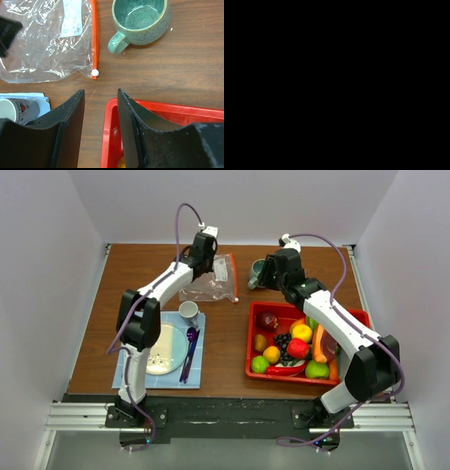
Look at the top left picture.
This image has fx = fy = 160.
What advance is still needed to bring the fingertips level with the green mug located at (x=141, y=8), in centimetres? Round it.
24 centimetres
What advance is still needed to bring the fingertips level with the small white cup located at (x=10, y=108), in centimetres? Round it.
8 centimetres
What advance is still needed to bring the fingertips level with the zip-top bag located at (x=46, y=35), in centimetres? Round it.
27 centimetres
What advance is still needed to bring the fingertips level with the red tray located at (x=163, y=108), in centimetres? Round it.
3 centimetres
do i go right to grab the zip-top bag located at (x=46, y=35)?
nope
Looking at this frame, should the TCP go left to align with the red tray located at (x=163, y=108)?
nope
